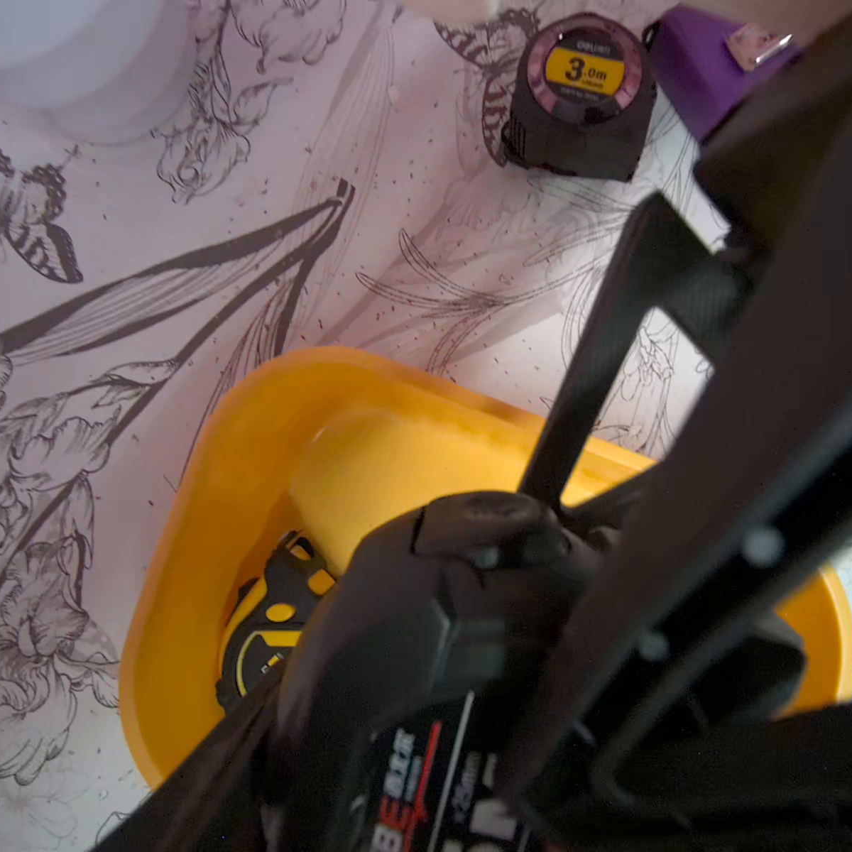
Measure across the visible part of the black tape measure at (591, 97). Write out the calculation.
Physical size ≈ 5.9 cm
Endpoints: (517, 79), (651, 113)
Apparent size = sqrt((651 - 517)^2 + (113 - 79)^2) = 138 px
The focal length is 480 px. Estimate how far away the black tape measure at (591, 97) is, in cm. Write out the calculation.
Distance from the camera = focal length * physical size / apparent size = 480 * 5.9 / 138 = 20.5 cm
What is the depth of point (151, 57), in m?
0.20
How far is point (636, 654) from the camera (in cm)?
5.1
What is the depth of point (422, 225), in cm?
24.5
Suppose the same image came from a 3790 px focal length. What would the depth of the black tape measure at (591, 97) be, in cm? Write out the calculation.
Distance from the camera = focal length * physical size / apparent size = 3790 * 5.9 / 138 = 162.0 cm
